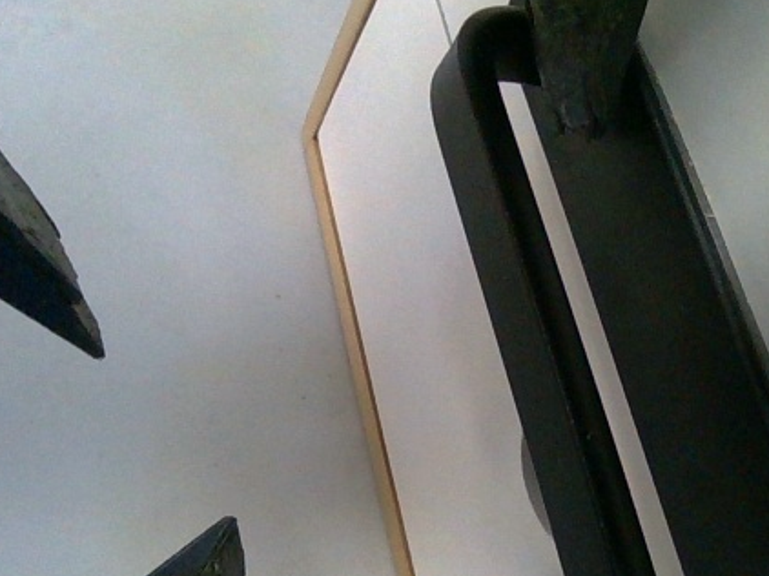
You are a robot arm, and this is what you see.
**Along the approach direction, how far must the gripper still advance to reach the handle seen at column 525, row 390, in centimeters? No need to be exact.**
About 2 centimeters, forward only.

